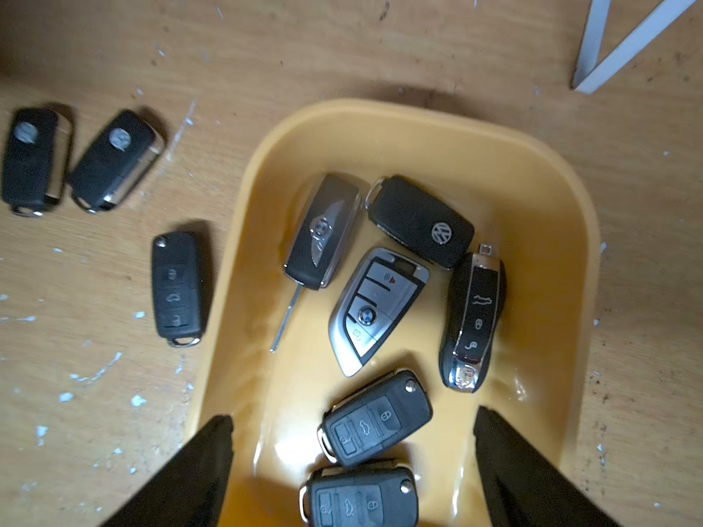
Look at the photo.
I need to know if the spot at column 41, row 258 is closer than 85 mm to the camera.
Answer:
no
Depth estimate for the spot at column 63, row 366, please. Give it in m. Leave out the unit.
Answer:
0.20
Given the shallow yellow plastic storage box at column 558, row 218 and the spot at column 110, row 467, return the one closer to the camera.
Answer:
shallow yellow plastic storage box at column 558, row 218
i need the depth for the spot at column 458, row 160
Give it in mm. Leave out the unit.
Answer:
161
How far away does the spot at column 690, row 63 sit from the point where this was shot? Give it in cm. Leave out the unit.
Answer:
20
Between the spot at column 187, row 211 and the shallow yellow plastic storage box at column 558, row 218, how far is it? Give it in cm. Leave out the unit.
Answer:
23
